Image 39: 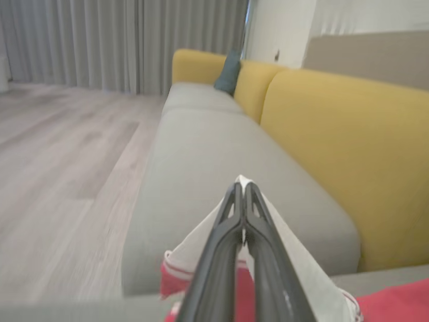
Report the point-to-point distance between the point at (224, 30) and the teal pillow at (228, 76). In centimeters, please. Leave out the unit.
145.9
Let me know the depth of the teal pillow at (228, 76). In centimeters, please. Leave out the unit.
218.0
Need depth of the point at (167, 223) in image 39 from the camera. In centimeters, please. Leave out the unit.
46.2
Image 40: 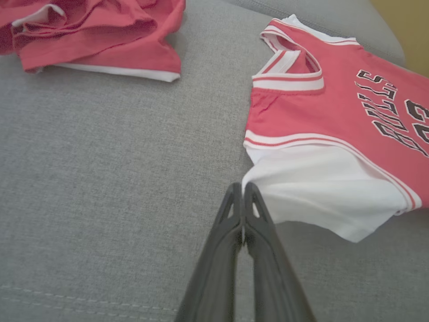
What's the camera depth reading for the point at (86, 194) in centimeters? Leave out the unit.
15.8
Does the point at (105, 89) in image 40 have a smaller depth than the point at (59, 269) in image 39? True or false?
true
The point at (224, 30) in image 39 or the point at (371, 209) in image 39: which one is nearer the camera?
point at (371, 209) in image 39
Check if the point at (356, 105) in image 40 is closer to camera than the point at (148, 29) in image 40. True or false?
false
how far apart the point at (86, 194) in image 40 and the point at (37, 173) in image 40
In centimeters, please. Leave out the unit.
3.6
